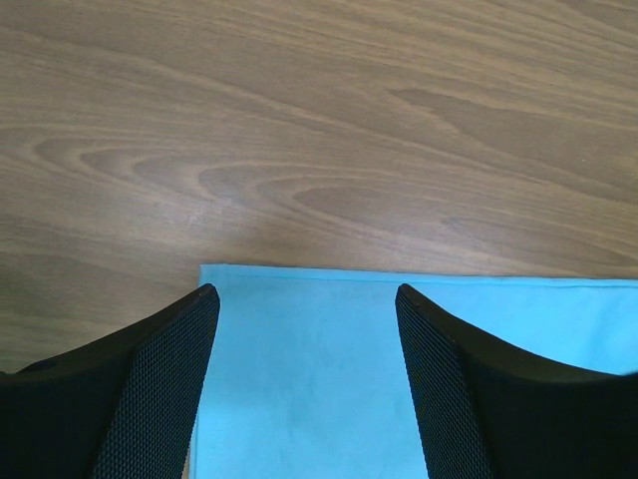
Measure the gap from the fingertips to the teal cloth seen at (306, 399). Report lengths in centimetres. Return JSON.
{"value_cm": 11.3}
